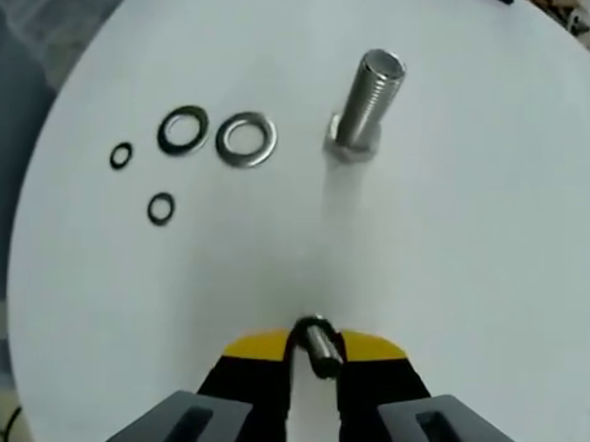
width of the small washer at column 240, row 160 (inches) ... 1.4
